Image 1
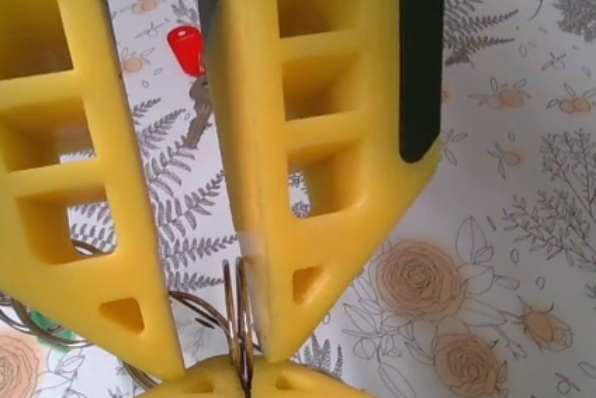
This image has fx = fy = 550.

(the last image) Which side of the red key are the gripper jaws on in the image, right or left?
Right.

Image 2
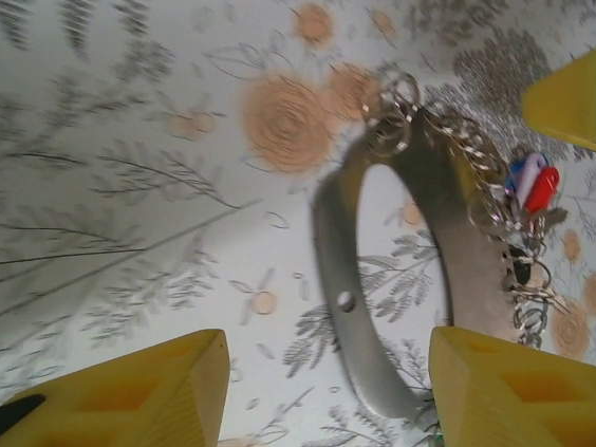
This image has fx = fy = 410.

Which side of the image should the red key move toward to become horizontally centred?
Left.

